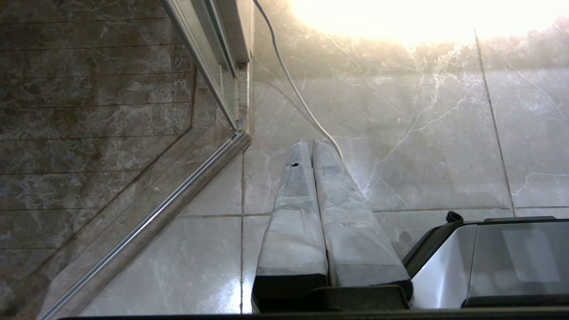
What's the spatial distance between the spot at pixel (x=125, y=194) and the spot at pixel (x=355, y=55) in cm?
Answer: ~60.4 cm
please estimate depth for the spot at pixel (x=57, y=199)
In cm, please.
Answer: ~59.1 cm
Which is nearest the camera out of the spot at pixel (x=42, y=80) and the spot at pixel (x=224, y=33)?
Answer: the spot at pixel (x=224, y=33)
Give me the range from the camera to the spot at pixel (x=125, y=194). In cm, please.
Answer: ~59.0 cm
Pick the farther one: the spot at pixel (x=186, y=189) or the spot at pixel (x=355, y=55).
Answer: the spot at pixel (x=355, y=55)
